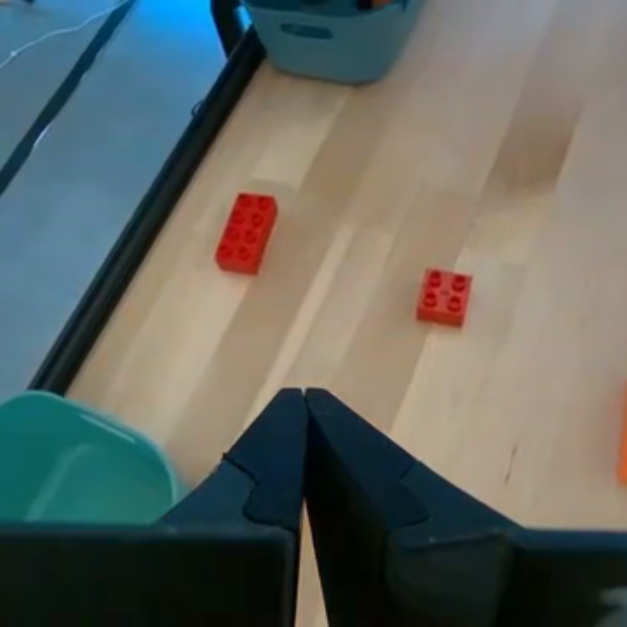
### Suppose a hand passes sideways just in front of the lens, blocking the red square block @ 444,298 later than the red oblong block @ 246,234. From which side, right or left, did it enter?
left

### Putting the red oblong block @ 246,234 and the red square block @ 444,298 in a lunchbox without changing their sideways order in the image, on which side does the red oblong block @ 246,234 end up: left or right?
left

